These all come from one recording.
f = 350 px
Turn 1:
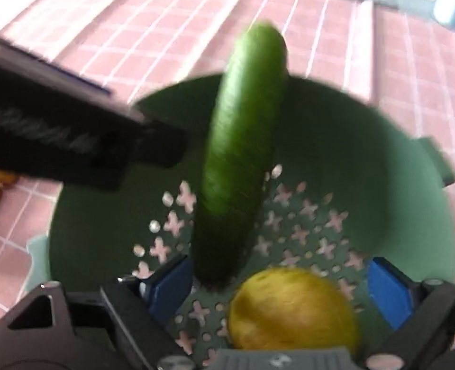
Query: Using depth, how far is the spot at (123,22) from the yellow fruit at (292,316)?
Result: 39.4 cm
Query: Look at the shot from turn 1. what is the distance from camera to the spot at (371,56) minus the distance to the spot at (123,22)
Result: -5.6 cm
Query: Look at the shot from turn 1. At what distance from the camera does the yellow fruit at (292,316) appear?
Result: 15.1 cm
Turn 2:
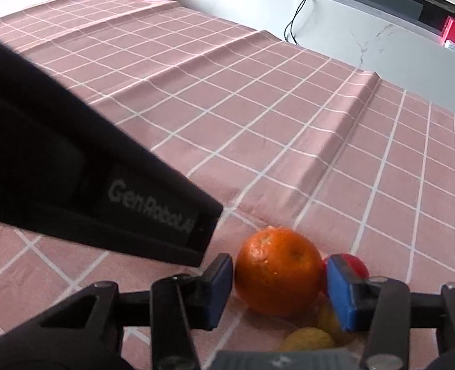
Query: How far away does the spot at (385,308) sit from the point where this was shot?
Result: 7.7 cm
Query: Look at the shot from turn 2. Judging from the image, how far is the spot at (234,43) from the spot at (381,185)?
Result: 28.0 cm
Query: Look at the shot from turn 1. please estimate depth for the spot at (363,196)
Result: 21.0 cm
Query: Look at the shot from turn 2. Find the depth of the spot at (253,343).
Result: 15.7 cm
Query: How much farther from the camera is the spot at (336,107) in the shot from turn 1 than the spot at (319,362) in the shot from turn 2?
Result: 15.0 cm
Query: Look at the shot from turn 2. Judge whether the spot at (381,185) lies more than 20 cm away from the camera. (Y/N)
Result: Y
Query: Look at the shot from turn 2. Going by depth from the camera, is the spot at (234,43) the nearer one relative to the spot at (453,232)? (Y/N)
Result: N
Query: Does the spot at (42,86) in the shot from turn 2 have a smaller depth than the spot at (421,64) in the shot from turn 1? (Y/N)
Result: Y
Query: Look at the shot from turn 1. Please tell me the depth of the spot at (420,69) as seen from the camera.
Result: 34.1 cm
